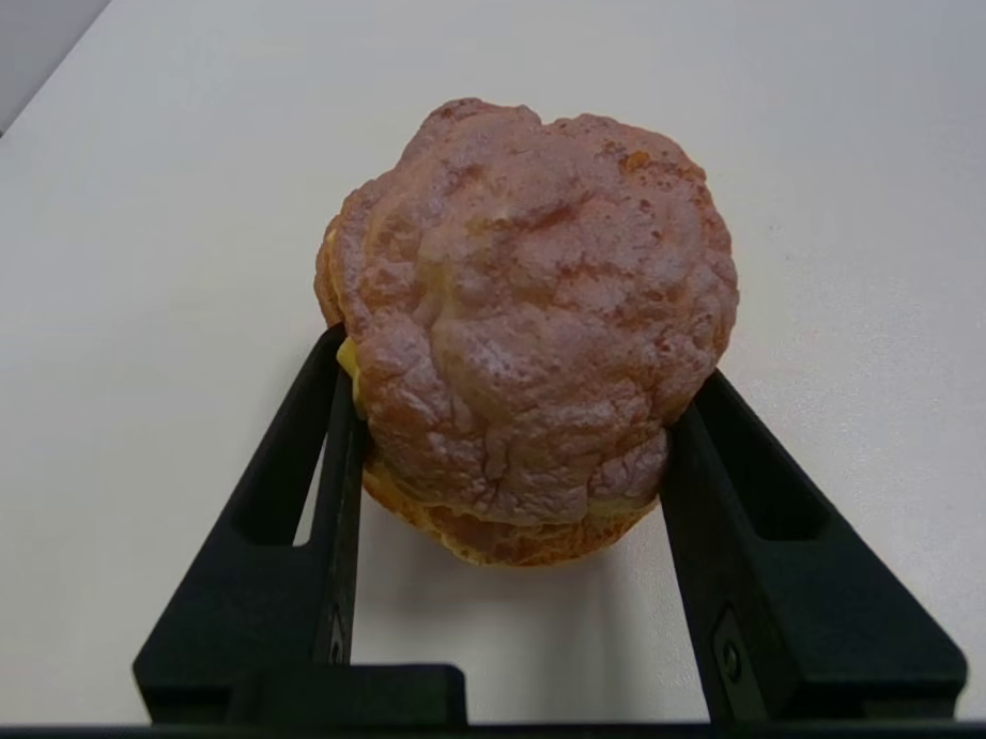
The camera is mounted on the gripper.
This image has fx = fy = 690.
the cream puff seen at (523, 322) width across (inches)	2.6
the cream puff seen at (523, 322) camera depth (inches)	3.8
